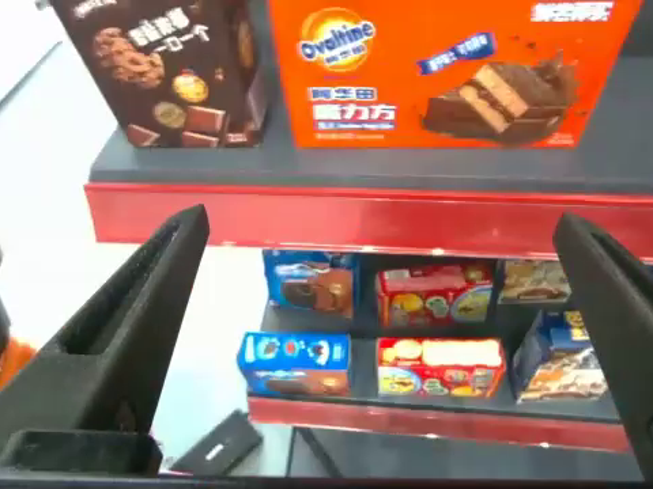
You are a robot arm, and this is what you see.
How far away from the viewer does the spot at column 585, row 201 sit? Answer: 226 millimetres, roughly.
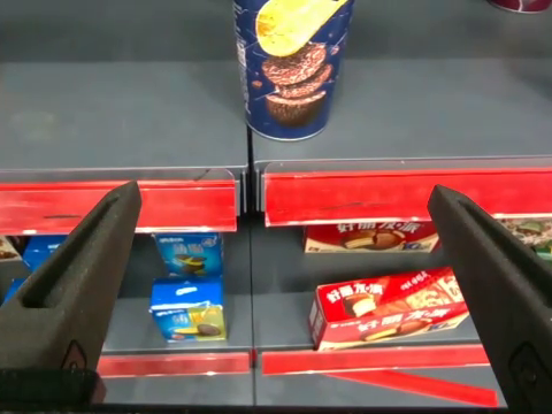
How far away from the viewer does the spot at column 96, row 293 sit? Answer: 87 millimetres, roughly.
